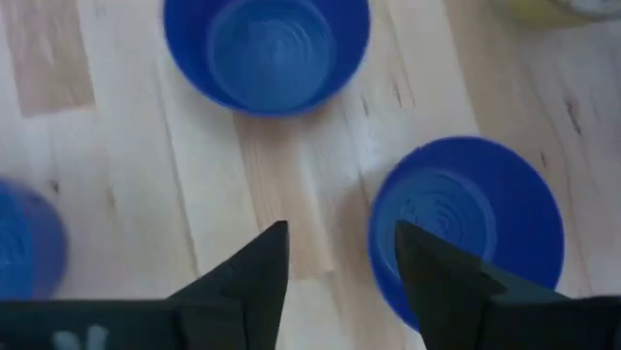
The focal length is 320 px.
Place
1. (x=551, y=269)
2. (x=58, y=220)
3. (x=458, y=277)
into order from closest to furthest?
(x=458, y=277)
(x=551, y=269)
(x=58, y=220)

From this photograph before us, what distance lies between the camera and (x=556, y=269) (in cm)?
17.6

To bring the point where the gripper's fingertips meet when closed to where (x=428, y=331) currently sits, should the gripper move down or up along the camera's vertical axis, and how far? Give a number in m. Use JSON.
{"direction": "down", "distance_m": 0.022}

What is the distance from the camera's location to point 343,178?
0.22 meters

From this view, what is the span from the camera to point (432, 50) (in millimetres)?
236

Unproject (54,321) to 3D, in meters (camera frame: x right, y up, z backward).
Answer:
(-0.030, -0.017, -0.036)

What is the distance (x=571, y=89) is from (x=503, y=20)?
7.6cm

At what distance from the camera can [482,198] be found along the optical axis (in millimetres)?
210

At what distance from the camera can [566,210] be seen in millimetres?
234

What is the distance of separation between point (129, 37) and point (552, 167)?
0.32m

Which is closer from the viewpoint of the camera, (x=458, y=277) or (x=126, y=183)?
(x=458, y=277)

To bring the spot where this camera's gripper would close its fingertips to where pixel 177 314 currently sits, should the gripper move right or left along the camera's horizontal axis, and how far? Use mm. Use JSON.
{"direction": "left", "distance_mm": 26}

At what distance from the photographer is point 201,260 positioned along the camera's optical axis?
0.677ft

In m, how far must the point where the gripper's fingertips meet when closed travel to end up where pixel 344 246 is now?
0.11

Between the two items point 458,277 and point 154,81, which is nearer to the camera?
point 458,277

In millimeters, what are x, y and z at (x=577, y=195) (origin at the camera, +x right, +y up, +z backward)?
(201, -15, -236)

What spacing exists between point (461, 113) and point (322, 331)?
184 millimetres

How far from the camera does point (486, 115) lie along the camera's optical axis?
0.23m

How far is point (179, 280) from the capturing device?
204 mm

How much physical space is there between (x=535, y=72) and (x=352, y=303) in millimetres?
224

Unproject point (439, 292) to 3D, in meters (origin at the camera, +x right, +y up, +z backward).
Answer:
(0.031, -0.028, -0.076)

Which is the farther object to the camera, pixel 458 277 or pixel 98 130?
pixel 98 130

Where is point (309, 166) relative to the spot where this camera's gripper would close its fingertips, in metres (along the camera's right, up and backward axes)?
(-0.012, 0.025, -0.110)

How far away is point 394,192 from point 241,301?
0.17 metres

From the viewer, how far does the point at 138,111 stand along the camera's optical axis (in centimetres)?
21.2

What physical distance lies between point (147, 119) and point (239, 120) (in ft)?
0.20

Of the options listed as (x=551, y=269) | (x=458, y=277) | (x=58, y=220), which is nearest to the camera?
(x=458, y=277)
